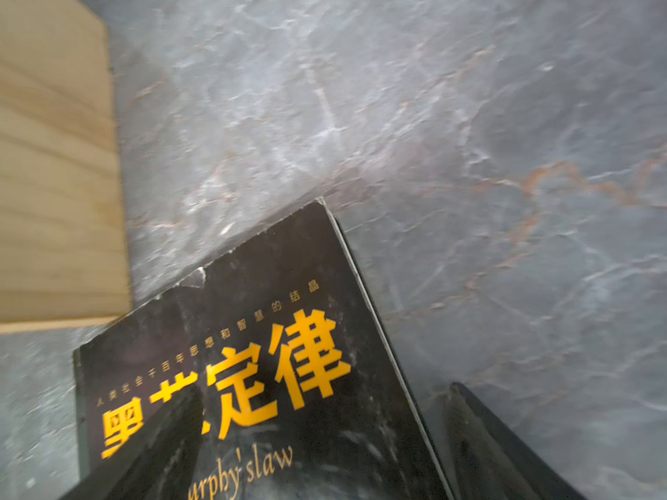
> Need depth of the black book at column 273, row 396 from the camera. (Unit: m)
0.099 m.
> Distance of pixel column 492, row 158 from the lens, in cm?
10.7 cm.
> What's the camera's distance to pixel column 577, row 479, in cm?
8.9 cm.
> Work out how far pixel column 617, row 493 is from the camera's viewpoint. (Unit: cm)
8.6 cm.
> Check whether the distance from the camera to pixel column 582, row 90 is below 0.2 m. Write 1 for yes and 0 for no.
1
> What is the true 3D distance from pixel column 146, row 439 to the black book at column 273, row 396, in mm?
37 mm.
